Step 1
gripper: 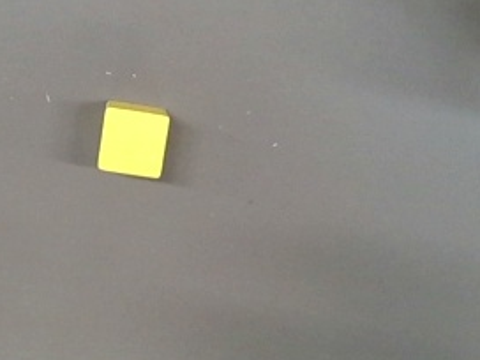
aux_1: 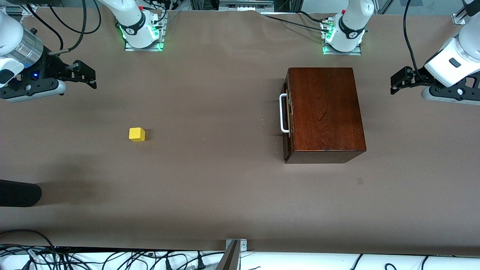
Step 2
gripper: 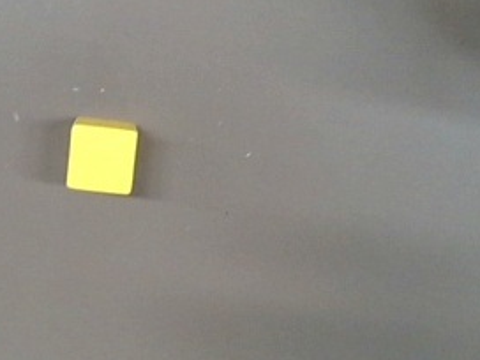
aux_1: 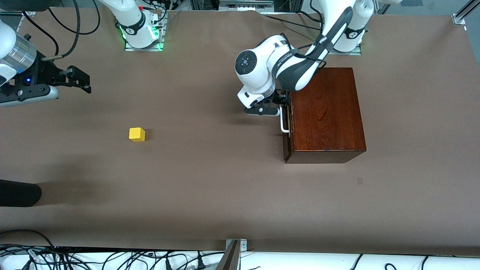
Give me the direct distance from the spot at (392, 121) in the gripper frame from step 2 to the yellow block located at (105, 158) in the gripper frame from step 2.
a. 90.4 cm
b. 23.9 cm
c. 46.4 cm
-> b
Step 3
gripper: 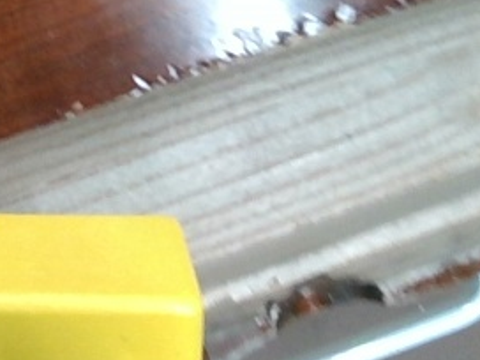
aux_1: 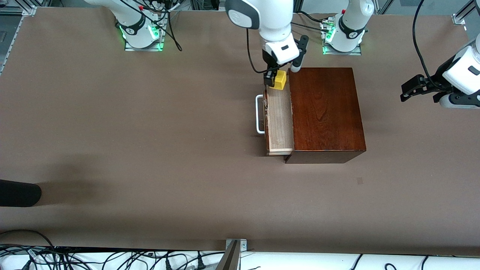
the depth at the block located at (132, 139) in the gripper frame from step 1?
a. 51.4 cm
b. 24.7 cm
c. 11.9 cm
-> a
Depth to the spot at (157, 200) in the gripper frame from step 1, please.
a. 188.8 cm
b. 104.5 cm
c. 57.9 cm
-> c
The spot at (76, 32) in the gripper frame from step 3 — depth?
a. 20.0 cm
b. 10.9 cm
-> a
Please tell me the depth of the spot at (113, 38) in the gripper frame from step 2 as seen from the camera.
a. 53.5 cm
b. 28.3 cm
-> a
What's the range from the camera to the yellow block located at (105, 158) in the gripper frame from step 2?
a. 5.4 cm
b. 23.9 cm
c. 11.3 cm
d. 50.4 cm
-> d
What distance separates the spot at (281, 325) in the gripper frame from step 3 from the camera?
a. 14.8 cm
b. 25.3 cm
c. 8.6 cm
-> b
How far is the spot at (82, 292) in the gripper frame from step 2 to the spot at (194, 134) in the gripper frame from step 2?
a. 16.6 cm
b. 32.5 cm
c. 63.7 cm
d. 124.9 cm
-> a
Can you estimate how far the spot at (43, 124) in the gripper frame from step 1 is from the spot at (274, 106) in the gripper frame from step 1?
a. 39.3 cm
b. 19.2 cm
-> b
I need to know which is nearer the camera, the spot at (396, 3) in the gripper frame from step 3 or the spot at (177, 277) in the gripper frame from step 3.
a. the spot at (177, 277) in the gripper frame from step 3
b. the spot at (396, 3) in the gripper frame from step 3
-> a
